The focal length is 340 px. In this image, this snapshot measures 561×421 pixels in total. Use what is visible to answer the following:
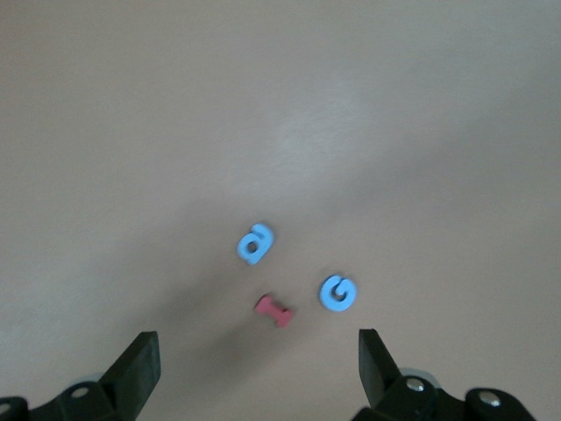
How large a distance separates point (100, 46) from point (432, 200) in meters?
0.323

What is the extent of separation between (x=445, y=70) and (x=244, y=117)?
0.189 metres

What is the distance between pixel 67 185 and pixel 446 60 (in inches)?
13.97

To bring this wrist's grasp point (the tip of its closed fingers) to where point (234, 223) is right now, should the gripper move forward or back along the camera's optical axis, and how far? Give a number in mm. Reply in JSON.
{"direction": "forward", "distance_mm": 138}

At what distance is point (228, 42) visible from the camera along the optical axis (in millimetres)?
294

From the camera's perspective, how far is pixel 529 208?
1.052 feet

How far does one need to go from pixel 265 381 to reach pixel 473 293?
0.213 m

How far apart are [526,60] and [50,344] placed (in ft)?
1.647

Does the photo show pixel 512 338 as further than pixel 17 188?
Yes

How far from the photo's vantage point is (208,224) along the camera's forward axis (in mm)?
300

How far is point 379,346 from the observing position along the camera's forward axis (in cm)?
12.9

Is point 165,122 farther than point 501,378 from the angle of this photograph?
No

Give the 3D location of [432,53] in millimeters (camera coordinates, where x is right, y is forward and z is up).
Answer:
(137, 307, 145)

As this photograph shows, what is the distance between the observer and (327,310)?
12.27 inches

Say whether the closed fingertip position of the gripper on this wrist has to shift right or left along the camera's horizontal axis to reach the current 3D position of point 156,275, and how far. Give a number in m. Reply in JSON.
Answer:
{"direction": "left", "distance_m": 0.100}

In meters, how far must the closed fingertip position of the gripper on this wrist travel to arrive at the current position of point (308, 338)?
0.162

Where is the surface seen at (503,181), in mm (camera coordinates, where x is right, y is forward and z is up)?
(209, 318, 29)

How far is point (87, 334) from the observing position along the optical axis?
296 millimetres

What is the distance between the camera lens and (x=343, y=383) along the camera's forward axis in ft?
1.036

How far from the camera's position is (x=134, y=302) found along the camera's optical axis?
29.8 cm

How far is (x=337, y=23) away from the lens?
30.0 centimetres

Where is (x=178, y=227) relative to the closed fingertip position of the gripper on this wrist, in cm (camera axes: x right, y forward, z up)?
(-8.1, 13.4, 4.6)

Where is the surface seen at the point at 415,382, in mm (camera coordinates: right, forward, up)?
(41, 103, -52)

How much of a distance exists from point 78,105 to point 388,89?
0.891 feet

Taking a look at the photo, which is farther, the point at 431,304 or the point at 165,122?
the point at 431,304
